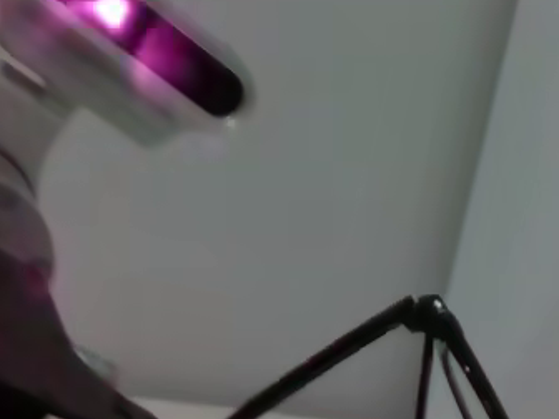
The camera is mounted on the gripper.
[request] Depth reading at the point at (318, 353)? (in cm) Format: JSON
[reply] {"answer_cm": 85.2}
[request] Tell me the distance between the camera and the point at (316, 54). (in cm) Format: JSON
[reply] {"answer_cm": 79.9}
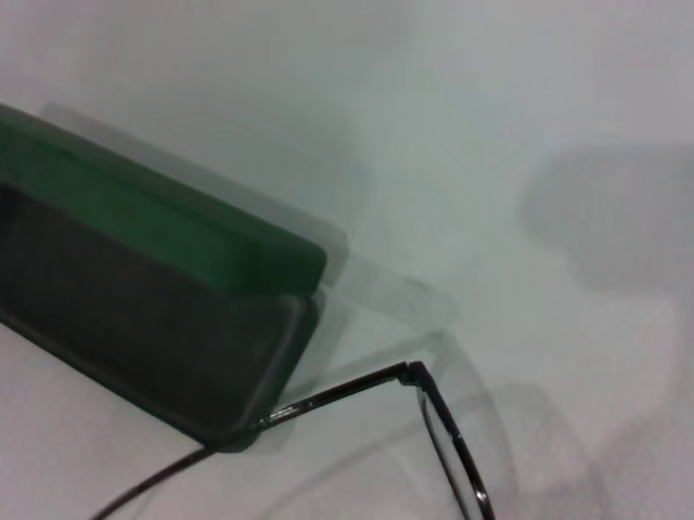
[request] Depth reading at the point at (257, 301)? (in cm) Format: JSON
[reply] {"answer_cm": 26.3}
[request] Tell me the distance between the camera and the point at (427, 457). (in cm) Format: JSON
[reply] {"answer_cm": 23.6}
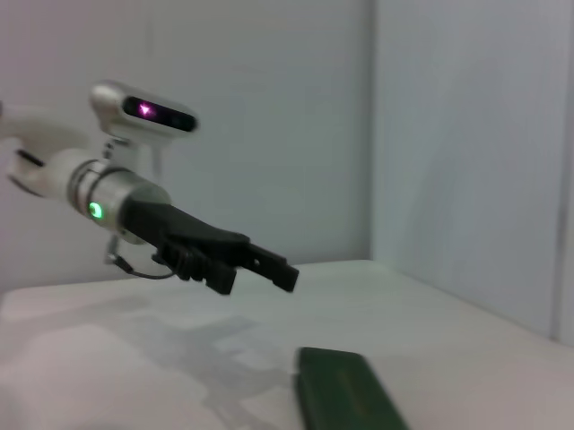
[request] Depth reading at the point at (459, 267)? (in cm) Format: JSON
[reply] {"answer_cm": 75.4}
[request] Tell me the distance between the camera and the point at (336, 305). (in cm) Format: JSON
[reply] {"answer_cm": 72.4}
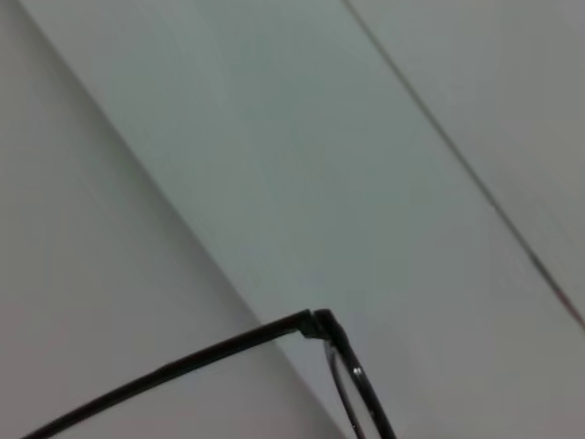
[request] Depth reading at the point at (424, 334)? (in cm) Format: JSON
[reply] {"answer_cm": 66.0}
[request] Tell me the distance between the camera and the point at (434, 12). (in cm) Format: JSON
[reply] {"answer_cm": 44.5}
